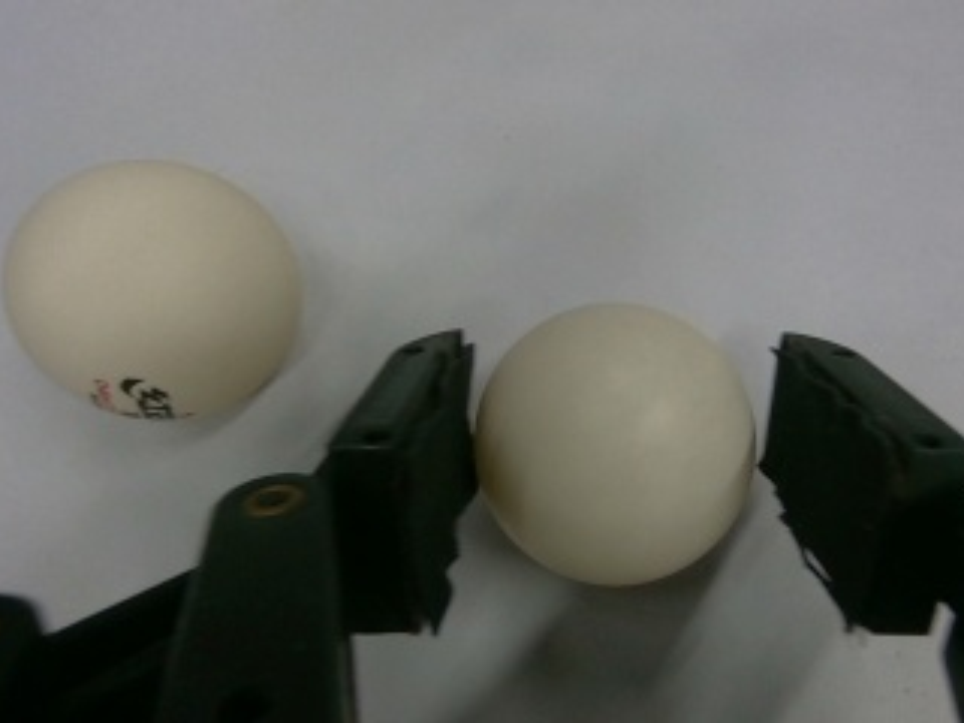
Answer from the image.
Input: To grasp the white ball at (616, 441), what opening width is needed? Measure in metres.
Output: 0.036 m.
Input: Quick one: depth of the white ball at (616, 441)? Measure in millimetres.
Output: 76 mm.
